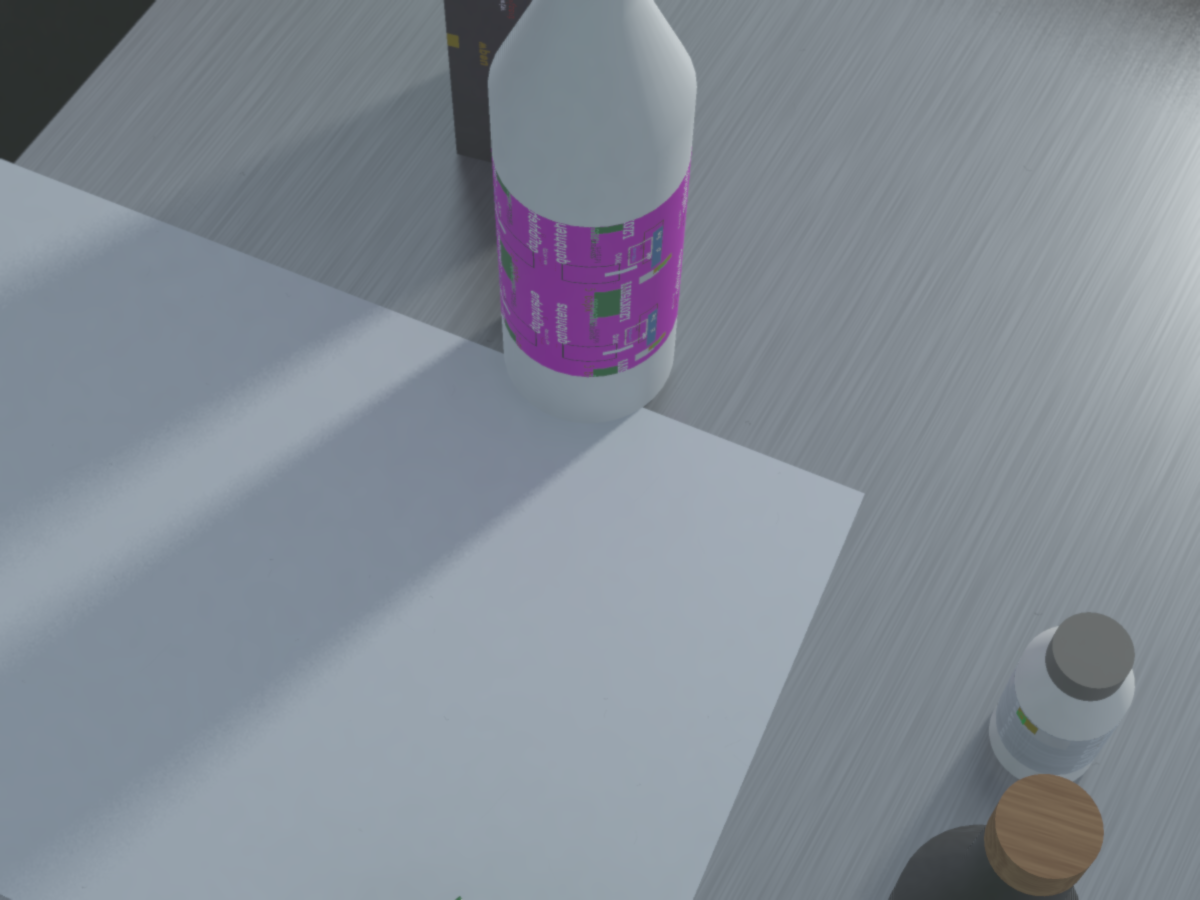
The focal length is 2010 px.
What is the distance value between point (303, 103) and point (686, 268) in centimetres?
20.3

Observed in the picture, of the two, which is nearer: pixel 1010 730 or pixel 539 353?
pixel 1010 730

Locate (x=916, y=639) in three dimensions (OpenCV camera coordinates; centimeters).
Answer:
(13.1, 7.8, 83.1)

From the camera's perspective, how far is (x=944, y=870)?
61.3 cm

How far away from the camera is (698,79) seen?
96.7cm

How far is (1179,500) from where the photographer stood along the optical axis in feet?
2.830

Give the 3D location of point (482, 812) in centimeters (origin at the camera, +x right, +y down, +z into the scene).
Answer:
(-4.6, 14.3, 79.2)

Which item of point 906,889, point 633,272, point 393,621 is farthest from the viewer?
point 393,621

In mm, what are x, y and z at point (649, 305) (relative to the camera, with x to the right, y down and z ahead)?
(20, -58, 807)

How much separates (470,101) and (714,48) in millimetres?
140

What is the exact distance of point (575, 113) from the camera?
2.292ft

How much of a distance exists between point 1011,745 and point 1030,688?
1.77 inches

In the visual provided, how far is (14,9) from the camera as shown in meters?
1.254

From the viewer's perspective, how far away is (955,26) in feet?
3.230

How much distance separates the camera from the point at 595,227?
744 millimetres

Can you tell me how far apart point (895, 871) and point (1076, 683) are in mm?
114

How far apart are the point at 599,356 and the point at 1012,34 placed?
30.4 centimetres

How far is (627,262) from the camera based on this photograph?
76.9 centimetres

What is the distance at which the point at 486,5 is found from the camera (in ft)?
2.768

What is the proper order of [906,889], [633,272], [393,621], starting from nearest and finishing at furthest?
[906,889] → [633,272] → [393,621]

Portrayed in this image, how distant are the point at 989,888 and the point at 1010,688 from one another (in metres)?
0.203

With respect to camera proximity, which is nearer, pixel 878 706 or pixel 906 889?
pixel 906 889

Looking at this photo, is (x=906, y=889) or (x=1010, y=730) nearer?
(x=906, y=889)
